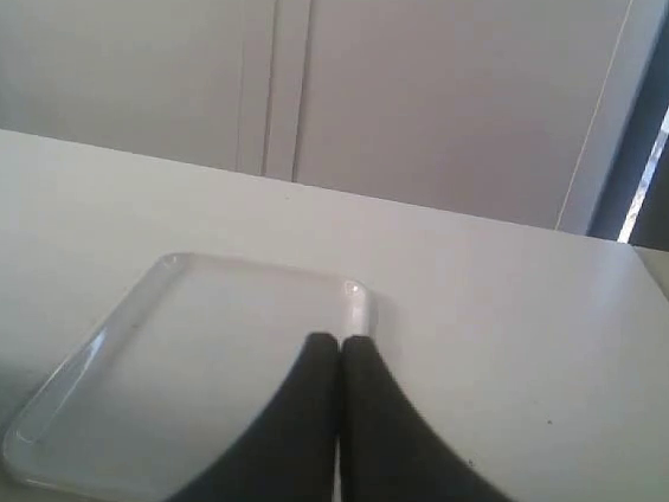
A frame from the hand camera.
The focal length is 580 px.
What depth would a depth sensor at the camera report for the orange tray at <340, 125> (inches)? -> not visible
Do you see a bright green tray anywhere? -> no
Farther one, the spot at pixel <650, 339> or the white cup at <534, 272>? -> white cup not found
Find a white tray and give the pixel. -> <199, 366>
Tell me the distance between the spot at pixel <480, 368> and the spot at pixel <480, 104>. Give it in inches. -> 21.1 inches
How much distance separates the camera from the spot at pixel <494, 63> (inches)? -> 33.7 inches
